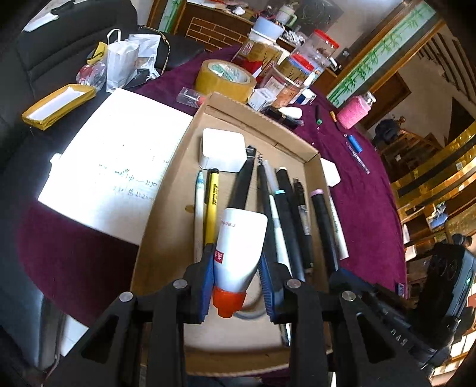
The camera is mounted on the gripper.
The distance from the camera to the white charger at pixel (223,149) is twenty centimetres.
The distance from the camera to the cardboard box at pixel (220,347) is thirteen centimetres.
Edge to edge, the white charger at pixel (223,149) spans five centimetres.
